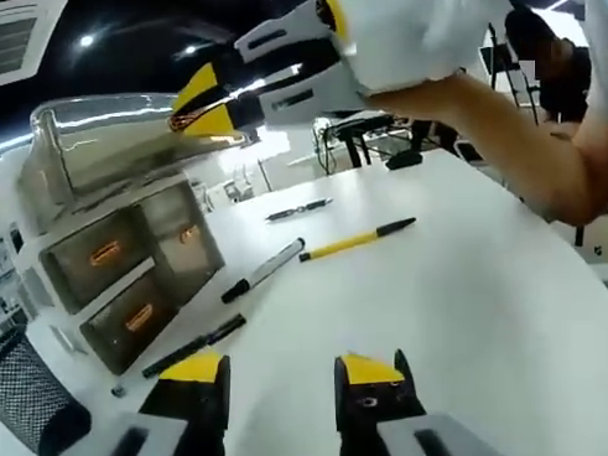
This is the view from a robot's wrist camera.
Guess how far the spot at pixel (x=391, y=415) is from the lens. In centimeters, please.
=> Roughly 6.4 cm.
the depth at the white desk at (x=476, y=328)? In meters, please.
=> Roughly 0.124 m.
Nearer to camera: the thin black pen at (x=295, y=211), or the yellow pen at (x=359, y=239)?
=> The yellow pen.
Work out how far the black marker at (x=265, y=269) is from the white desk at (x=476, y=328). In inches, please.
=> Roughly 9.0 in.
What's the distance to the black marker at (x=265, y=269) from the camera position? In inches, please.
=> Roughly 11.6 in.
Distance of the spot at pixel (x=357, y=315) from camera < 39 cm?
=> Yep.
